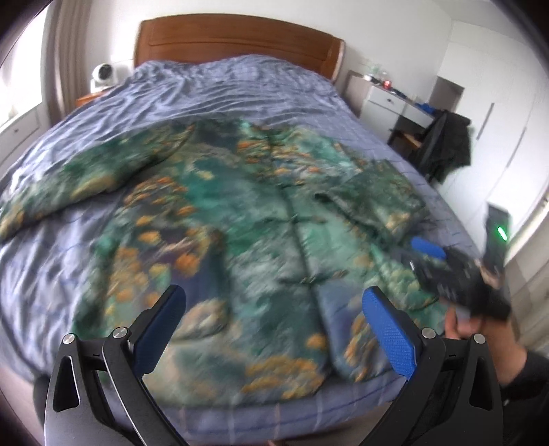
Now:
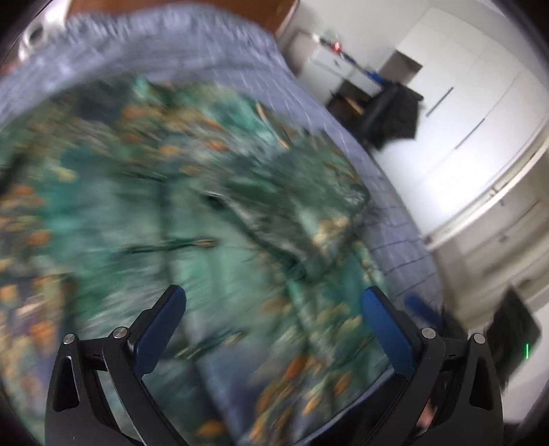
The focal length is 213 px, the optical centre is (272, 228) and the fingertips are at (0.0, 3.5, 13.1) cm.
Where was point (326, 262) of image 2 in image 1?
[396, 240]
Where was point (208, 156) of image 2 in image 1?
[307, 175]
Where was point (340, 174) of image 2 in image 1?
[400, 187]
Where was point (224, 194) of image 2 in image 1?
[329, 192]
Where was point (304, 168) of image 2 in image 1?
[375, 183]
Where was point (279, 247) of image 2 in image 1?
[365, 222]
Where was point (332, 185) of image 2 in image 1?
[395, 194]
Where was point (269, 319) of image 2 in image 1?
[361, 267]
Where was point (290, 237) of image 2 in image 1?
[371, 218]
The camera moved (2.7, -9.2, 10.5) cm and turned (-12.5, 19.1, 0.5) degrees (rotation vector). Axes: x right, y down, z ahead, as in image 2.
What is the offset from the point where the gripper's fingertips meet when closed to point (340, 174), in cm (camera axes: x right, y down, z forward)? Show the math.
Match in image 1: (400, 187)
Lens distortion: too large to triangulate
Depth ≈ 32.7 cm
Right of the camera ≈ 11.0 cm
Down from the camera ≈ -8.8 cm
From the fingertips = (right, down, depth) − fingertips = (11.0, -8.8, 32.7) − (0.0, 3.5, 13.1) = (11.0, -12.3, 19.6) cm
Between the fingers? no
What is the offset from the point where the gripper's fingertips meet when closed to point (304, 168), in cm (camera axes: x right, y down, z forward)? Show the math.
Match in image 1: (375, 183)
Lens distortion: too large to triangulate
Depth ≈ 31.0 cm
Right of the camera ≈ 4.8 cm
Down from the camera ≈ -9.1 cm
From the fingertips = (right, down, depth) − fingertips = (4.8, -9.1, 31.0) − (0.0, 3.5, 13.1) = (4.8, -12.6, 17.9) cm
Between the fingers? no
